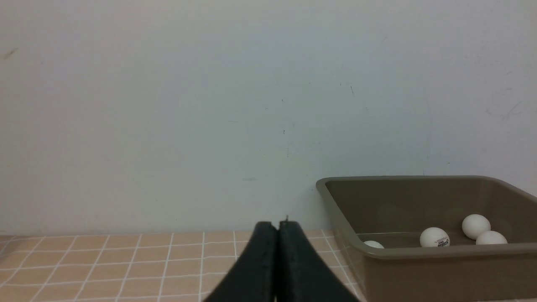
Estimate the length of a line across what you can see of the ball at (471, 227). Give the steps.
Physical span: about 3.8 cm
Edge pixels: (464, 232), (485, 218)
Span in pixels = sqrt((485 - 464)^2 + (232 - 218)^2) = 25 px
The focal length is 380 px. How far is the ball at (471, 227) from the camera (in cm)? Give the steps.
Depth = focal length * physical span / span in pixels = 380 * 3.8 / 25 = 57.8 cm
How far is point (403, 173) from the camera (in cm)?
62.2
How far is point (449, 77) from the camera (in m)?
0.579
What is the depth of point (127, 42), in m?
0.523
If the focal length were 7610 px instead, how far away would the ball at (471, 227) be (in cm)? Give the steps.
Depth = focal length * physical span / span in pixels = 7610 * 3.8 / 25 = 1156.7 cm
